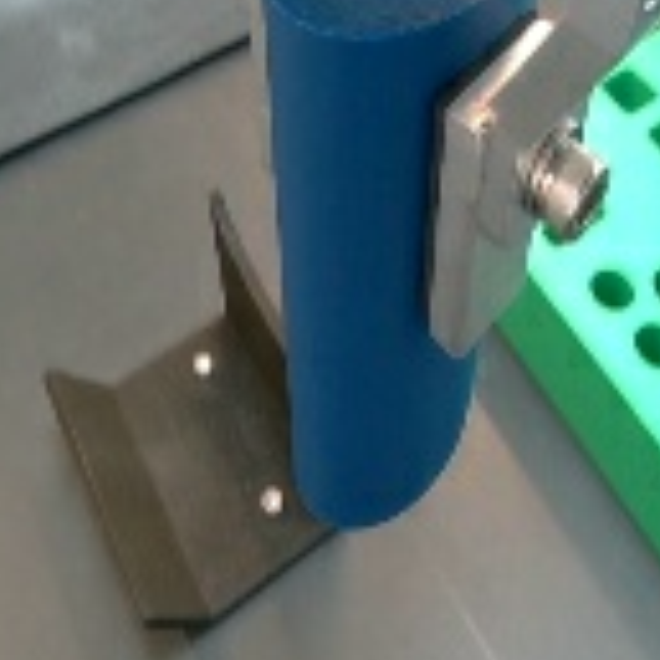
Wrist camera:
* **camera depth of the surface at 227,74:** 56.7 centimeters.
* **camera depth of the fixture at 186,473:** 40.2 centimeters.
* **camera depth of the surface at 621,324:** 38.3 centimeters.
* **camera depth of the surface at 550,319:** 39.8 centimeters.
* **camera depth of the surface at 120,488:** 37.8 centimeters.
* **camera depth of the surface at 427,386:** 15.5 centimeters.
